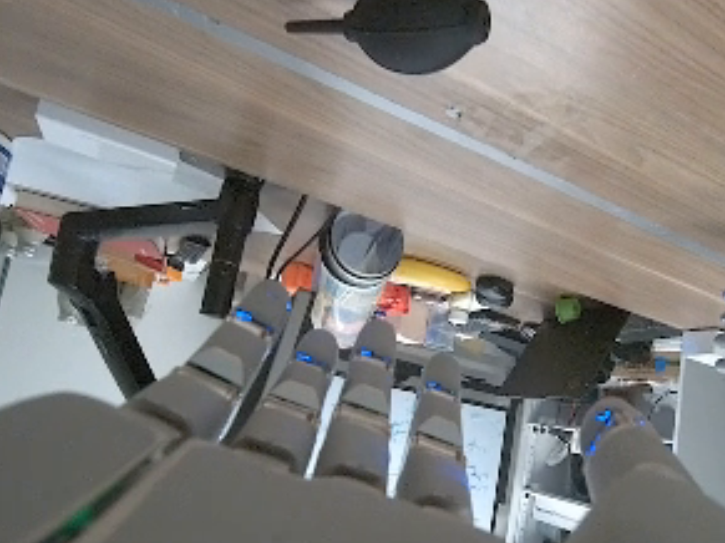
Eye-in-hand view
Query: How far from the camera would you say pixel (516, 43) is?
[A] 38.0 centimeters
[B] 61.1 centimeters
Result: [A]
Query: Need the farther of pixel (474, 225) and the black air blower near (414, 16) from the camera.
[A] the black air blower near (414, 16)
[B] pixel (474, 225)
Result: [B]
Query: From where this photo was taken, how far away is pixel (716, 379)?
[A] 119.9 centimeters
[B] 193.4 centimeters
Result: [B]
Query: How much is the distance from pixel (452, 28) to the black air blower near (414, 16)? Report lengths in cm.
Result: 2.2 centimeters
